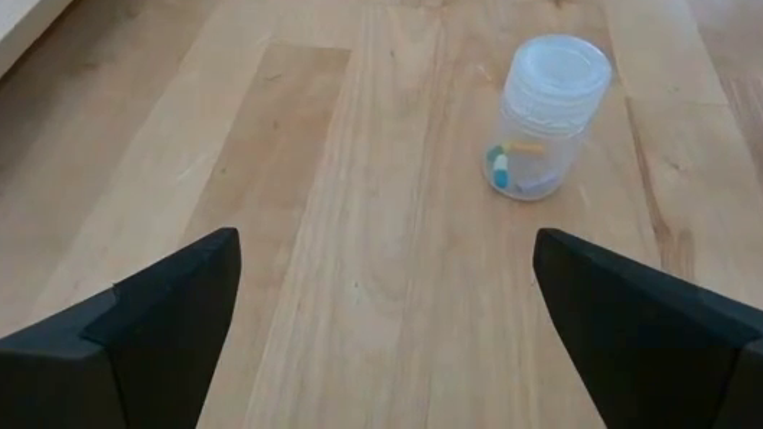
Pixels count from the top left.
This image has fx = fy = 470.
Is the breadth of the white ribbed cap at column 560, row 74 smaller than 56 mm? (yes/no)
Yes.
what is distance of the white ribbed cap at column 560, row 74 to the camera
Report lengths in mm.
155
